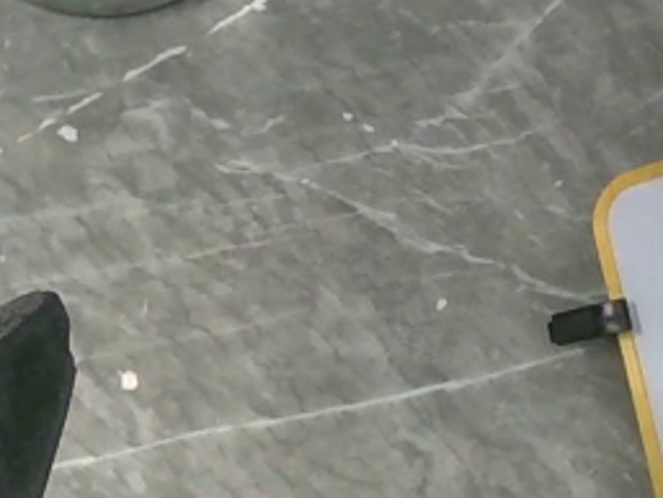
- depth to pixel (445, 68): 45 cm.
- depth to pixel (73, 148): 45 cm.
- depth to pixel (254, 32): 46 cm.
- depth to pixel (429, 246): 43 cm.
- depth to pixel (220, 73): 45 cm.
